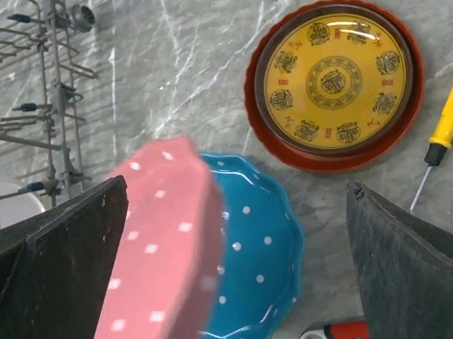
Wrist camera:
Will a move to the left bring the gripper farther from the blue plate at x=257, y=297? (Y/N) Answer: Y
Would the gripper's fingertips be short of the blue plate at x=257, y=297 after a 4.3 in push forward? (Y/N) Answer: N
